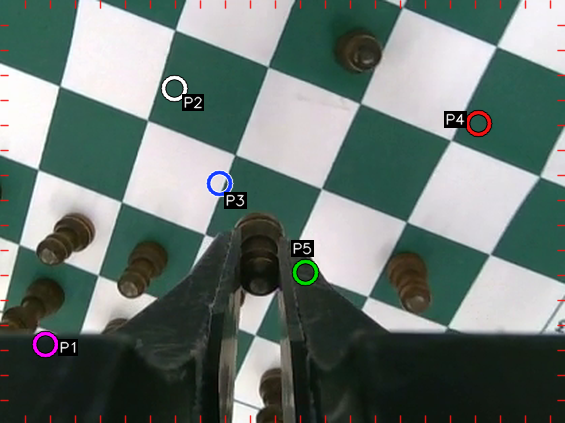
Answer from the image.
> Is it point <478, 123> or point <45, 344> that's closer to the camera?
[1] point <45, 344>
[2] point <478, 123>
1
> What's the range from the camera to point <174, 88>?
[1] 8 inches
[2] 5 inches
1
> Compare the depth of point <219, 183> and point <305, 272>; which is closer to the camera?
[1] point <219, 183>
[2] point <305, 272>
2
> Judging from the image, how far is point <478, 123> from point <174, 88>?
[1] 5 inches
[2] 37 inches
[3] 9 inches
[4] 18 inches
1
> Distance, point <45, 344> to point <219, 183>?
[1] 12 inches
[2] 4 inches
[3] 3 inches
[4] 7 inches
4
